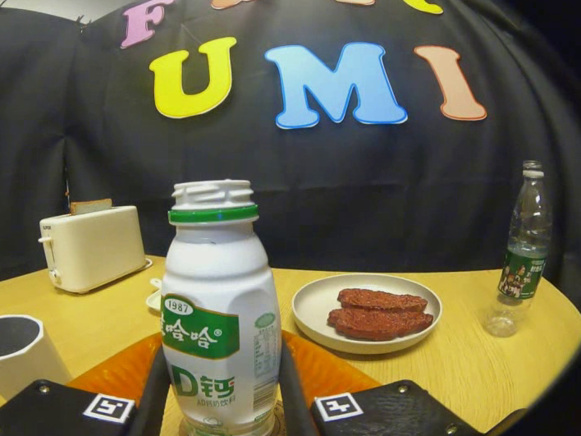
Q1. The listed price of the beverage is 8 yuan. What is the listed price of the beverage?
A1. The listed price of the beverage is 8 yuan.

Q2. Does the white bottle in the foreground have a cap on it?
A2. No, it does not.

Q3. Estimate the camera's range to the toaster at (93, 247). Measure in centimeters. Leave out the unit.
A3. 47.6

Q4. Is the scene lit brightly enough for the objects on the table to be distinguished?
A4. Yes, the lighting is sufficient for the objects on the table to be seen clearly.

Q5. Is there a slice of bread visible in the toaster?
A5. Yes, there is.

